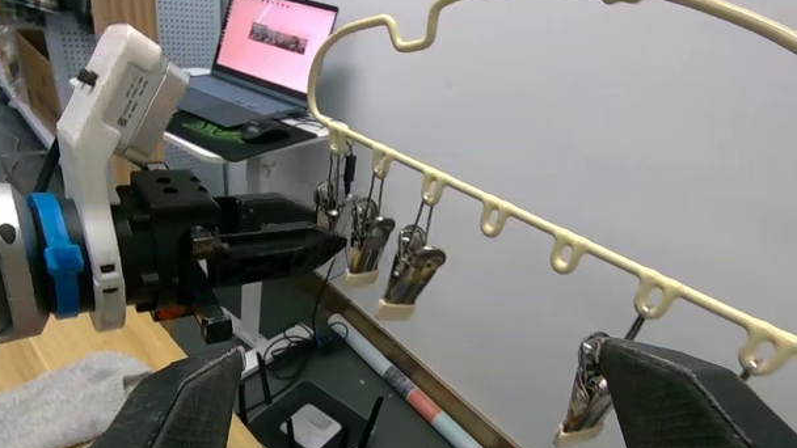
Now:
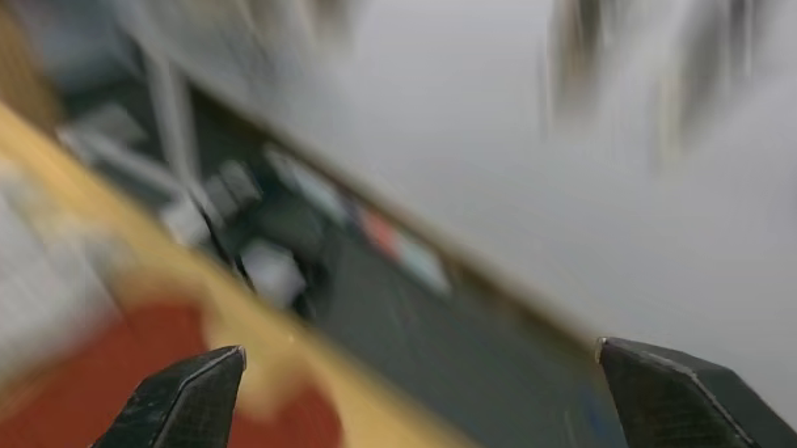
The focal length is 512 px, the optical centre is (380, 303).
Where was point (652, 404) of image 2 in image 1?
on the gripper
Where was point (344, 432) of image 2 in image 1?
out of view
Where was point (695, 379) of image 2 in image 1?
on the gripper
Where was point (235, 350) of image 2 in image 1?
on the gripper
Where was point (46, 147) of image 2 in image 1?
[168, 350]
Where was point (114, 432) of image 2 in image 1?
on the gripper
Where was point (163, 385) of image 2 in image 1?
on the gripper
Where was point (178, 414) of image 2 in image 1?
on the gripper
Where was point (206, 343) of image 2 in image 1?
out of view
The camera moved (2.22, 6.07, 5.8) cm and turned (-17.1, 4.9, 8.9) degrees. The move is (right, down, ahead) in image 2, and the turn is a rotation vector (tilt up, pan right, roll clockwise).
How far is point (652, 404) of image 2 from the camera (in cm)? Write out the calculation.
In image 1: it moves with the camera, so can't triangulate
Estimated depth ≈ 8.6 cm
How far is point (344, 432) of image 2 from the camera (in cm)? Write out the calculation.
In image 1: out of view, so can't triangulate
Estimated depth ≈ 28.3 cm
